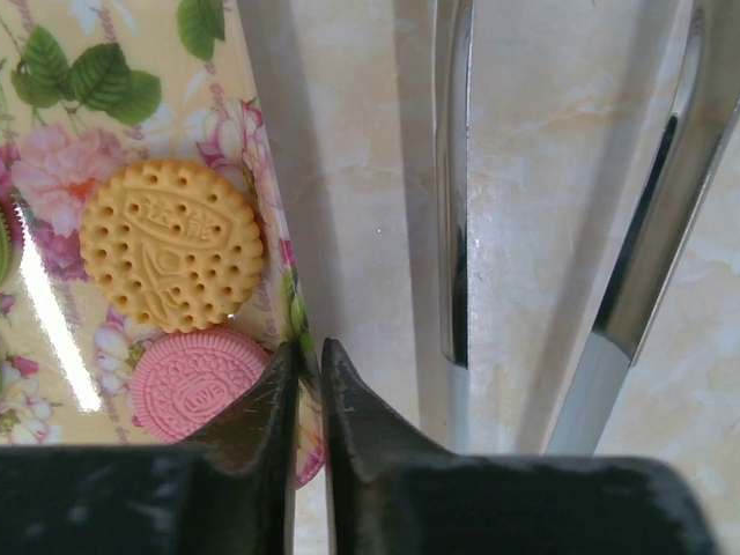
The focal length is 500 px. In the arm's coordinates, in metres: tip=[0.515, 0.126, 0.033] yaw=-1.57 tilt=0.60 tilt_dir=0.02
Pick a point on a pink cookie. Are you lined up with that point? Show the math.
Pink cookie: at (201, 367)
Going straight down, the gripper lands at: (313, 342)
Error right in the picture ≈ -0.034 m
Error up in the picture ≈ -0.006 m
Picture right, in the arm's axes = (cos(yaw), sin(yaw)) = (cos(-1.57), sin(-1.57)) = (0.001, -1.000)
Picture up, in the arm's axes = (-sin(yaw), cos(yaw)) = (1.000, 0.001)
Move = error right × picture right + error up × picture up = -0.034 × (0.001, -1.000) + (-0.006) × (1.000, 0.001) = (-0.006, 0.034) m
New position = tip + move = (0.515, 0.126) + (-0.006, 0.034) = (0.509, 0.160) m
Distance to move = √((-0.006)² + 0.034²) = 0.035 m
Lined up (within 0.02 m)? 0.035 ≥ 0.02, so no
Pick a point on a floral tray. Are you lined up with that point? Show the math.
Floral tray: at (42, 91)
Going straight down, the gripper lands at: (313, 342)
Error right in the picture ≈ -0.071 m
Error up in the picture ≈ 0.071 m
Picture right, in the arm's axes = (cos(yaw), sin(yaw)) = (cos(-1.57), sin(-1.57)) = (0.001, -1.000)
Picture up, in the arm's axes = (-sin(yaw), cos(yaw)) = (1.000, 0.001)
Move = error right × picture right + error up × picture up = -0.071 × (0.001, -1.000) + 0.071 × (1.000, 0.001) = (0.071, 0.071) m
New position = tip + move = (0.515, 0.126) + (0.071, 0.071) = (0.586, 0.197) m
Distance to move = √(0.071² + 0.071²) = 0.100 m
Lined up (within 0.02 m)? 0.100 ≥ 0.02, so no
